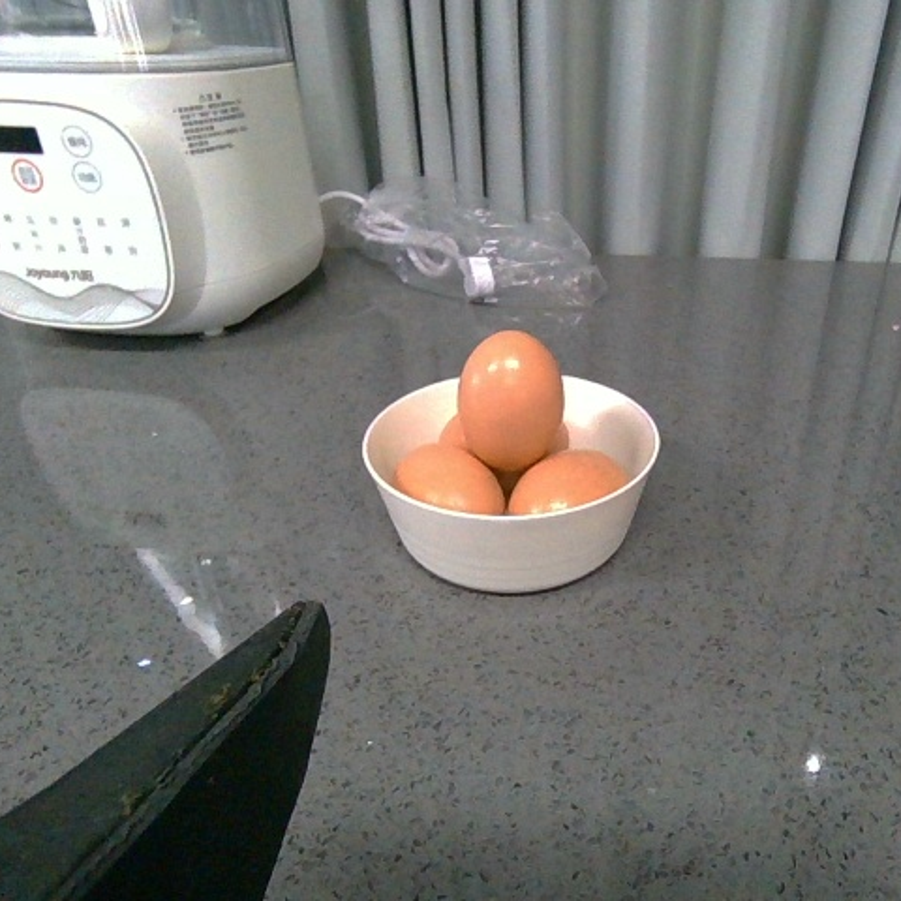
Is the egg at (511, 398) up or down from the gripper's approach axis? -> Down.
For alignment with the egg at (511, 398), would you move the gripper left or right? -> Left.
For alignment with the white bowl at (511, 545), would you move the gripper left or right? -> Left.
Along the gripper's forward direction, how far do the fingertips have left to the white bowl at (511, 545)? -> 5.6 in.
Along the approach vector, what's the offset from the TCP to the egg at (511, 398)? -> 7.2 in.
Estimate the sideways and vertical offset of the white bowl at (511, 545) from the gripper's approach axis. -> 1.0 in to the left, 3.6 in down.
